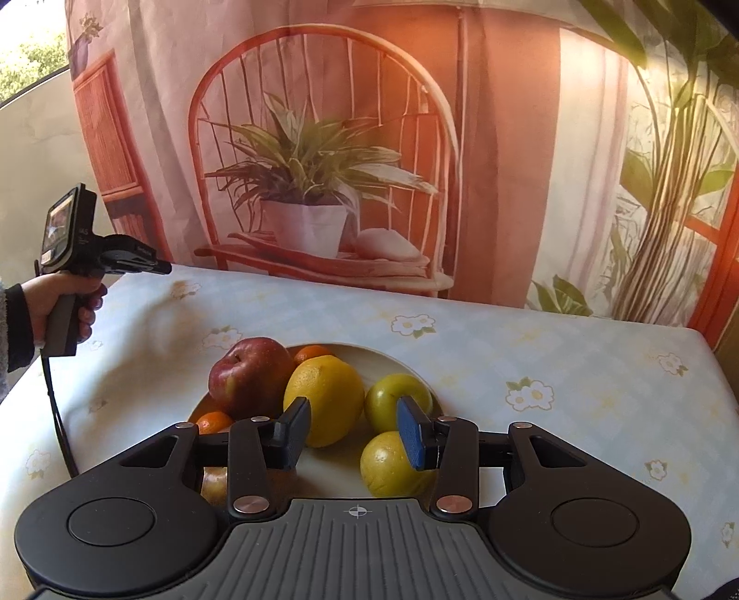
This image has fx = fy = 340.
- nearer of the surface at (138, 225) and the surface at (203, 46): The surface at (203, 46).
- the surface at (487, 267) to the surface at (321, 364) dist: 31.7 cm.
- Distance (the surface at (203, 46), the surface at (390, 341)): 47.2 cm.
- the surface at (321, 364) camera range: 22.6 cm.
